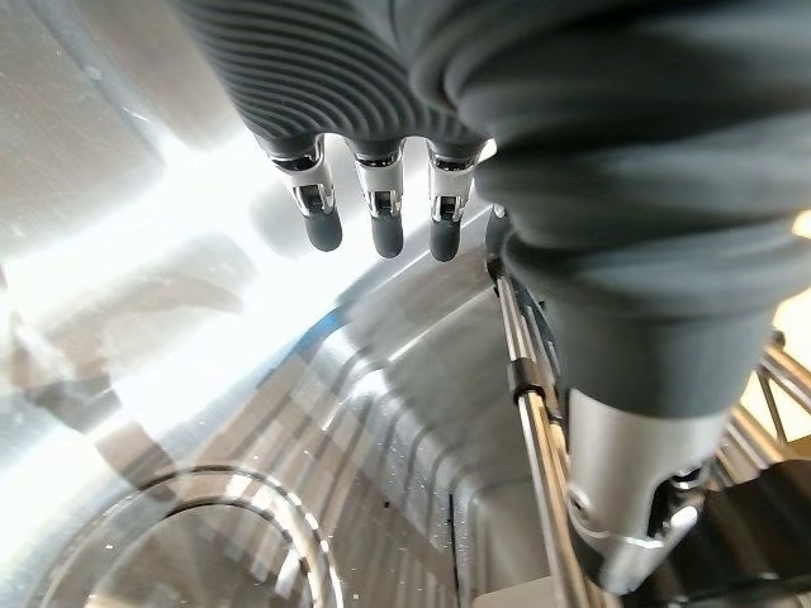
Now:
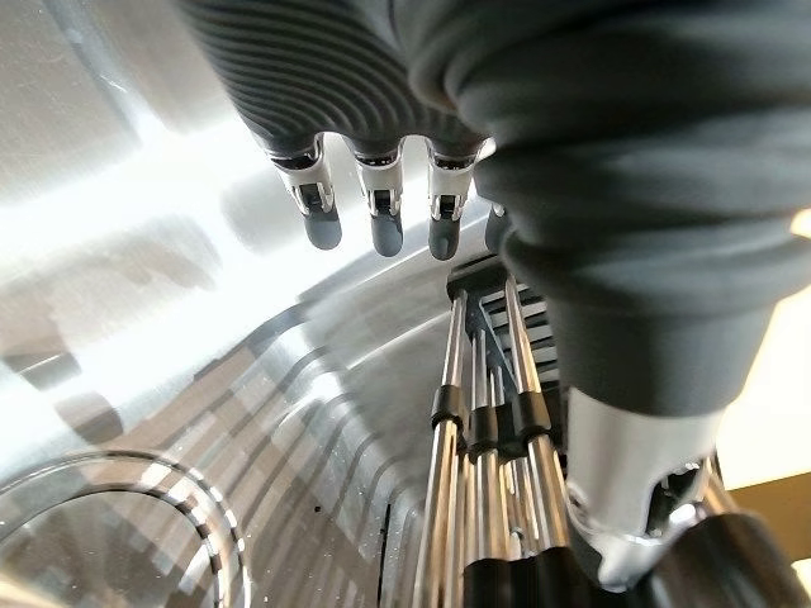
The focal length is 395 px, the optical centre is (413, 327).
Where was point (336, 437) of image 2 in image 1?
[391, 433]
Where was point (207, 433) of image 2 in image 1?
[276, 441]
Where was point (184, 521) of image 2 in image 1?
[270, 528]
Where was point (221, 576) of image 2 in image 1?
[311, 578]
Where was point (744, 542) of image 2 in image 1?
on the gripper
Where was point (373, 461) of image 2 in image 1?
[429, 454]
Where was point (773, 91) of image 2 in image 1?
on the gripper
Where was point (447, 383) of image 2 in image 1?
[518, 356]
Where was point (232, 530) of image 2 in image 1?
[314, 532]
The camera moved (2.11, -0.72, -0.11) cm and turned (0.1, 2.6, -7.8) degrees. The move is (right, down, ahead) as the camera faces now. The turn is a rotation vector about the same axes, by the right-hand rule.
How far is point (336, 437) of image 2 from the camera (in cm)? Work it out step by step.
Same point in image 1: (391, 433)
Lens distortion: small
With the camera's turn undone = (391, 433) rotated by (-0.1, -2.6, 7.8) degrees = (359, 429)
Disparity in x = 359 - 336 = 23 px
Pixels from centre = 359 - 413 = -54 px
Depth = (focal length × move right - pixels from centre × move ahead) / disparity = (395 × 2.11 - (-54) × (-0.11)) / 23 = (833.45 - 5.94) / 23 = 827.51 / 23 = 36.0 cm
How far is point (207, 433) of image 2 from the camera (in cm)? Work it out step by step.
Same point in image 1: (276, 441)
Lens distortion: small
With the camera's turn undone = (276, 441) rotated by (-0.1, -2.6, 7.8) degrees = (241, 423)
Disparity in x = 241 - 207 = 34 px
Pixels from centre = 241 - 413 = -172 px
Depth = (focal length × move right - pixels from centre × move ahead) / disparity = (395 × 2.11 - (-172) × (-0.11)) / 34 = (833.45 - 18.92) / 34 = 814.53 / 34 = 24.0 cm
